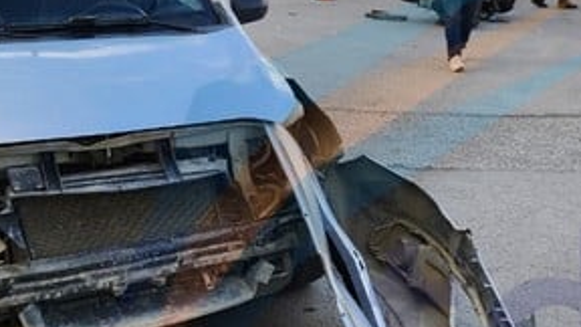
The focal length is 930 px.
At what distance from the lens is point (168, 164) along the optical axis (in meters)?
3.50

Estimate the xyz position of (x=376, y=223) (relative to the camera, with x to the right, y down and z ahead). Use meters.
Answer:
(0.36, 0.25, 3.85)

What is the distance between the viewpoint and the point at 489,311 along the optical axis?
127 inches

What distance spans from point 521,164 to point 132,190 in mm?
3896

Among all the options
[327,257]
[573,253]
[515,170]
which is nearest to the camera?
[327,257]

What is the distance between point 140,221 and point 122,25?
4.22 ft

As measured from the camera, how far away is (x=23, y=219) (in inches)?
128

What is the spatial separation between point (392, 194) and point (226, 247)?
804 mm

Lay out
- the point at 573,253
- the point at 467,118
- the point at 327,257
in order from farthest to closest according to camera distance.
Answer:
the point at 467,118 → the point at 573,253 → the point at 327,257

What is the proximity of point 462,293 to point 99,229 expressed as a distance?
1337 millimetres

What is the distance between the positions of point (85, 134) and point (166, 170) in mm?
365

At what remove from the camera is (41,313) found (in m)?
3.20

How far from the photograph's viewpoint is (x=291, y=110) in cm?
370

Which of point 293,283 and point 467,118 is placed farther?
point 467,118

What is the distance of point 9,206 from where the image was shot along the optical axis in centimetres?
325

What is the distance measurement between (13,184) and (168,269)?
59 centimetres

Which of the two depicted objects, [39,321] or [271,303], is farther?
[271,303]

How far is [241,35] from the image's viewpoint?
4.34 meters

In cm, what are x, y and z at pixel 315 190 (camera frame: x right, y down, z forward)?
(9, 10, 341)

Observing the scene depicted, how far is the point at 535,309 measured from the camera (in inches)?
167

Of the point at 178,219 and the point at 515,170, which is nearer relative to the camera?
the point at 178,219

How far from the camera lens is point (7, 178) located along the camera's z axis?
3.29 m

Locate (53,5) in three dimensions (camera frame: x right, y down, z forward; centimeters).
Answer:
(-110, -74, 457)
